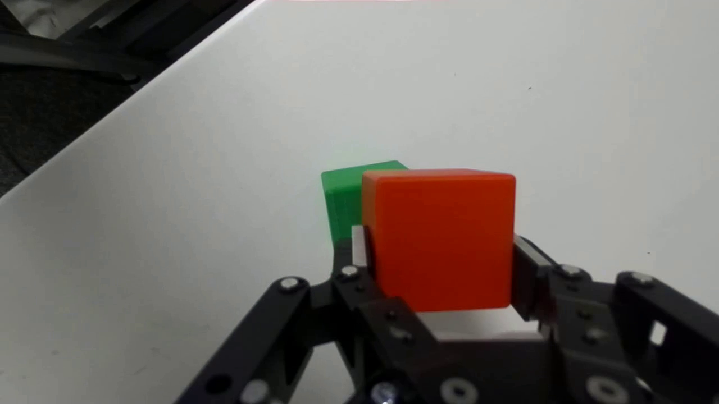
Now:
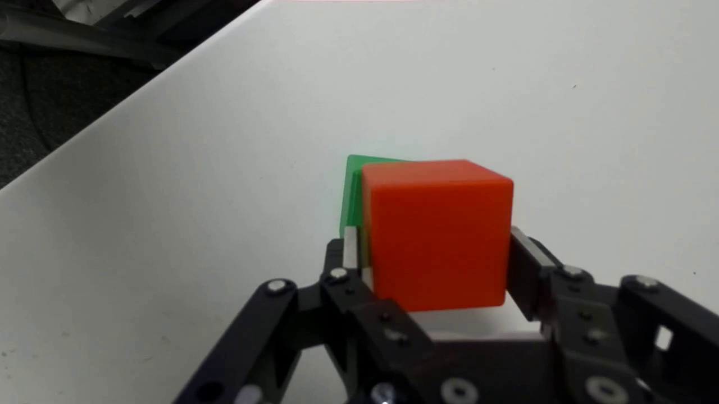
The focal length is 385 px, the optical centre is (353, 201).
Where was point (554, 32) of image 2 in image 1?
[508, 43]
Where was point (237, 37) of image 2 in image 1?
[213, 58]
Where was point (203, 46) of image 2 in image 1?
[179, 68]
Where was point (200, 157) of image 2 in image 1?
[182, 174]
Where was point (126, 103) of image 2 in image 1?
[106, 125]
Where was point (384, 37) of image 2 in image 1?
[352, 53]
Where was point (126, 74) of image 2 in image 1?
[95, 86]
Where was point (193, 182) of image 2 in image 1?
[176, 197]
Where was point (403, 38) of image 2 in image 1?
[370, 53]
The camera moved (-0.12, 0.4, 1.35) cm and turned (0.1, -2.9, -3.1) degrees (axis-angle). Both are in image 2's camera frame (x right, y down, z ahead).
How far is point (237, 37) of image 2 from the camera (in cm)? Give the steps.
In image 1: (213, 58)
Lens distortion: small
Corrected for the turn = (213, 58) rotated by (-0.1, 2.9, 3.1) degrees = (242, 54)
Parallax in y = 54 − 37 = 17 px
Pixels from centre = 54 − 201 = -147 px
Depth = (focal length × move down − pixels from centre × move ahead) / parallax = (385 × 0.4 − (-147) × 1.35) / 17 = (154 − (-198.45)) / 17 = 352.45 / 17 = 20.7 cm
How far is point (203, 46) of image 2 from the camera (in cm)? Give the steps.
In image 1: (179, 68)
Lens distortion: small
Corrected for the turn = (179, 68) rotated by (-0.1, 2.9, 3.1) degrees = (209, 63)
Parallax in y = 63 − 46 = 17 px
Pixels from centre = 63 − 201 = -138 px
Depth = (focal length × move down − pixels from centre × move ahead) / parallax = (385 × 0.4 − (-138) × 1.35) / 17 = (154 − (-186.3)) / 17 = 340.3 / 17 = 20.0 cm
